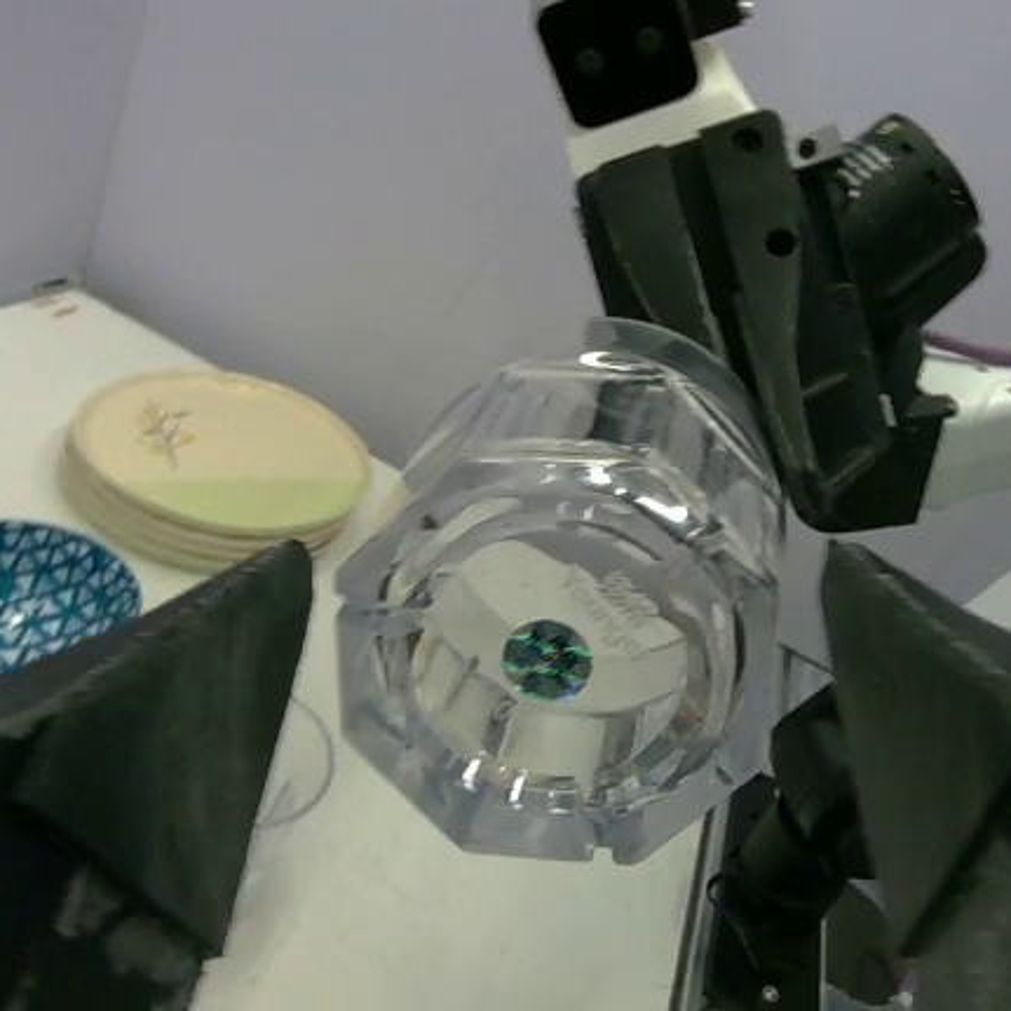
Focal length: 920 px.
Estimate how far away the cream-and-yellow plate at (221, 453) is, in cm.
64.8
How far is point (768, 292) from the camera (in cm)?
22.5
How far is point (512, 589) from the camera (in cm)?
13.6
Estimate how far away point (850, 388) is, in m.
0.249
